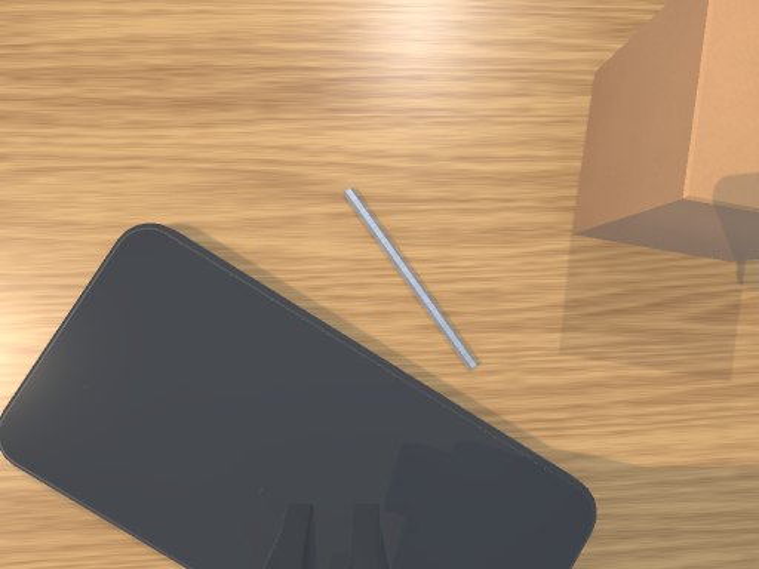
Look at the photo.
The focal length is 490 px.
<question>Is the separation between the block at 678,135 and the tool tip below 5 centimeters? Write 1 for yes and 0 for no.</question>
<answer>0</answer>
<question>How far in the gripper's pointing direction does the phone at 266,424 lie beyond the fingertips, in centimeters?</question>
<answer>3.1</answer>
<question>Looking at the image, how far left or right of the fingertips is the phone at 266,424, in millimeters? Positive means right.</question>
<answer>-21</answer>
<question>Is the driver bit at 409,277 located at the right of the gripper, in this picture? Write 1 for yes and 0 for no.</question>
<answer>1</answer>
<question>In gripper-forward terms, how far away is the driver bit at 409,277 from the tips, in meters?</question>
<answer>0.053</answer>
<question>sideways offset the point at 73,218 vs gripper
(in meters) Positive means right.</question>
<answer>-0.078</answer>
